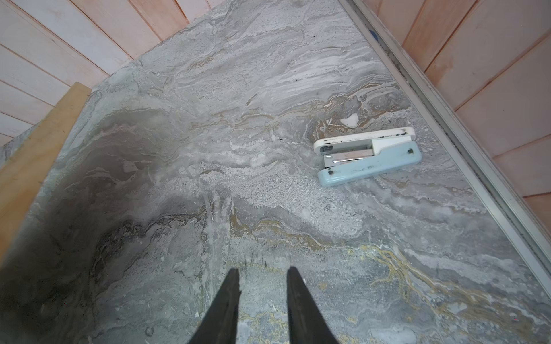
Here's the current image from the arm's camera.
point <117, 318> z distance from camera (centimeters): 27
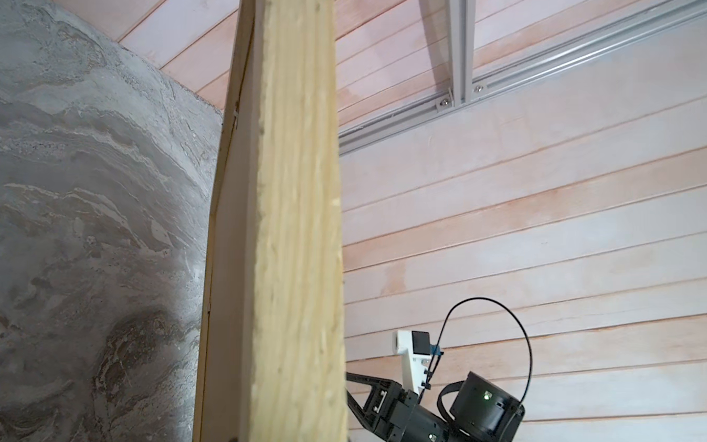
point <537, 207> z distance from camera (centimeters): 73
